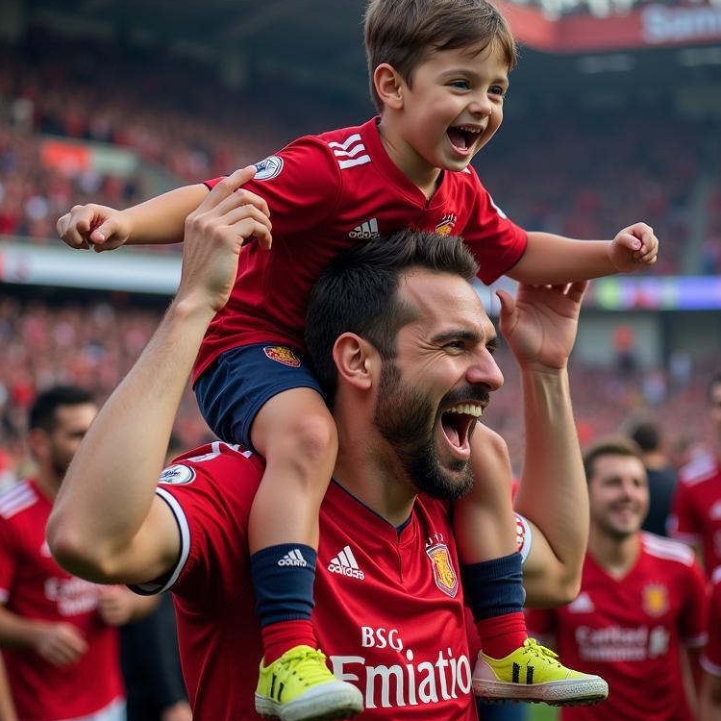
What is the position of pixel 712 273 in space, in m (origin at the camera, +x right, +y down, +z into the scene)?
(8.47, -2.09, 28.67)

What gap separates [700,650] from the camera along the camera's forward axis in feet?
17.8

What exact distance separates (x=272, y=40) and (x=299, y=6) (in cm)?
260

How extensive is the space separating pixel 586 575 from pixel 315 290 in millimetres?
3169

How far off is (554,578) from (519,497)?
0.22 metres

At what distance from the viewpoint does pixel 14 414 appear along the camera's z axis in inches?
666

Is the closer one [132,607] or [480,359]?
[480,359]

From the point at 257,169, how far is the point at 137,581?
0.97m

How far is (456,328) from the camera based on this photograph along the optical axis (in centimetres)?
240

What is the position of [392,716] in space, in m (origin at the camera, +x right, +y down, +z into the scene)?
(0.06, 0.68, 2.31)

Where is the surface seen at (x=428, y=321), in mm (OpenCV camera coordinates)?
(136, -78, 2412)

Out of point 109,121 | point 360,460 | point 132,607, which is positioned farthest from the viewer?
point 109,121

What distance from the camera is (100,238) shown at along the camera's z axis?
230 centimetres

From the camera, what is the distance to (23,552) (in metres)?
5.79

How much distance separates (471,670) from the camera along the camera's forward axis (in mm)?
2633

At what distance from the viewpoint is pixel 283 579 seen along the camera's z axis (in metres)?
2.24

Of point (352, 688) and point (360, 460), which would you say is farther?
point (360, 460)

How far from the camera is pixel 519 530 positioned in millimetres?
2807

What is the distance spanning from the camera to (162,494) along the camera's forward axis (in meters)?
2.21

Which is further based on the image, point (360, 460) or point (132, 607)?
point (132, 607)

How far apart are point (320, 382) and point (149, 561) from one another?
66 cm

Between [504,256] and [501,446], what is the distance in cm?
59

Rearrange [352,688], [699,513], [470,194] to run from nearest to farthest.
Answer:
[352,688]
[470,194]
[699,513]
